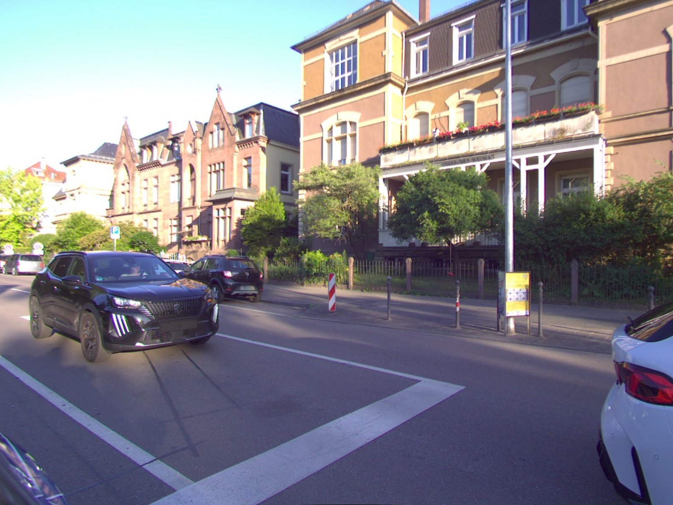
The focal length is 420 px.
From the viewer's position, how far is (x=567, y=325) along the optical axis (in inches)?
362

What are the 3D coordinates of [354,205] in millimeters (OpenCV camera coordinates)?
(946, -2281, 21086)

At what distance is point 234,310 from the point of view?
12411mm

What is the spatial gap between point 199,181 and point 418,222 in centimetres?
2627

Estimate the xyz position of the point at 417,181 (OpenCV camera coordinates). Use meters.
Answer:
(3.28, -2.78, 16.81)

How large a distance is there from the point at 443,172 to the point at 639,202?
271 inches

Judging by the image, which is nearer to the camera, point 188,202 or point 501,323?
point 501,323

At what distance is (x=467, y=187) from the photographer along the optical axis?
53.1ft

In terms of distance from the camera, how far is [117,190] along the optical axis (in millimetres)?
47972

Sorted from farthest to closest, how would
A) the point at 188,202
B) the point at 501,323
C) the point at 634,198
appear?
the point at 188,202 > the point at 634,198 > the point at 501,323

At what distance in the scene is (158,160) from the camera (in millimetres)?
41769

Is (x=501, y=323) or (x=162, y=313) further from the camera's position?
(x=501, y=323)

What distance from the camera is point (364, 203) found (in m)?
20.2

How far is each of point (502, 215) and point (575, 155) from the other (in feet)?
14.5

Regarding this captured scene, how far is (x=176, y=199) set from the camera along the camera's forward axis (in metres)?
40.4

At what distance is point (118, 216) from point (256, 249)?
2772cm

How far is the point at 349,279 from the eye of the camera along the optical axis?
17.7 m

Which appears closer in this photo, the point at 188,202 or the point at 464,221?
the point at 464,221

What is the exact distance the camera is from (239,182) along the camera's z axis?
1318 inches

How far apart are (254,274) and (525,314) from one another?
896cm

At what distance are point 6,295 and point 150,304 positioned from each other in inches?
513

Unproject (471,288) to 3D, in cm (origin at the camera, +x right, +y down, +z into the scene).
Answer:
(487, 128, 1494)

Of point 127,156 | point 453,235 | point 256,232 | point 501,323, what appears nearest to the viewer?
point 501,323
